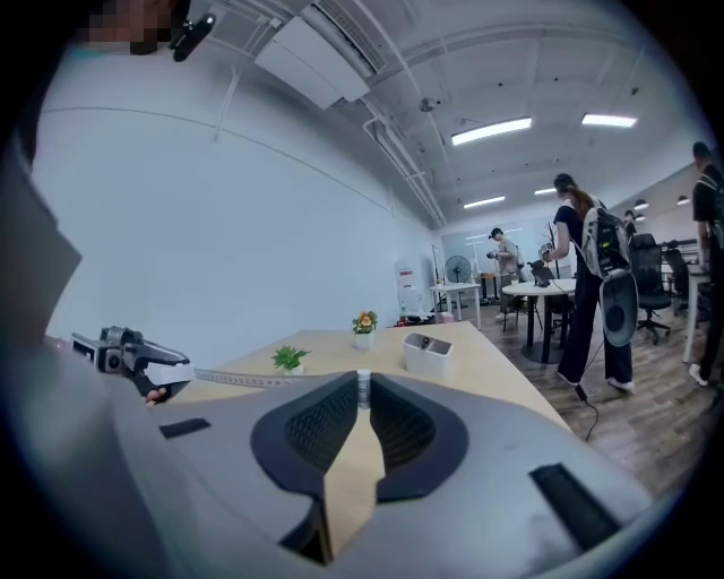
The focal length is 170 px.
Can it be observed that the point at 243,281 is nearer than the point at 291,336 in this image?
Yes

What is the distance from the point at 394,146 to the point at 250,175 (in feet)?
6.989

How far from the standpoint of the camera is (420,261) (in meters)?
4.018

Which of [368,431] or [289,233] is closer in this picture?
[368,431]

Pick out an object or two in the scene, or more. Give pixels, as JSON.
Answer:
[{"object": "tape", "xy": [243, 377]}]

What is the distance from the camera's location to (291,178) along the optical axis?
3.982 feet

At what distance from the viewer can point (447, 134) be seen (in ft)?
8.447

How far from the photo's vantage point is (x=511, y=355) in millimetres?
1537

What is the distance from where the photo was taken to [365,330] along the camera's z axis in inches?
25.97

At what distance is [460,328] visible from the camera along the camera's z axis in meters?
0.685

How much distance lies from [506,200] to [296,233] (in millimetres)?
5985

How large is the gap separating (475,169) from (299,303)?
18.064ft

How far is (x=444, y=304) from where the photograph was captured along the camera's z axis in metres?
4.350

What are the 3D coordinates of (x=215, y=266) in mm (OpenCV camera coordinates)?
(-782, -91, 744)

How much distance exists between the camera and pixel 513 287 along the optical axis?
5.150 feet

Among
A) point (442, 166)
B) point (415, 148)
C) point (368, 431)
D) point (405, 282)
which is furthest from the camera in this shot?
point (442, 166)

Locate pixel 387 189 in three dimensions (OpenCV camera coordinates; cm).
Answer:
(48.0, -177.0, 295.2)

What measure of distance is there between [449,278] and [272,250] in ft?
14.904
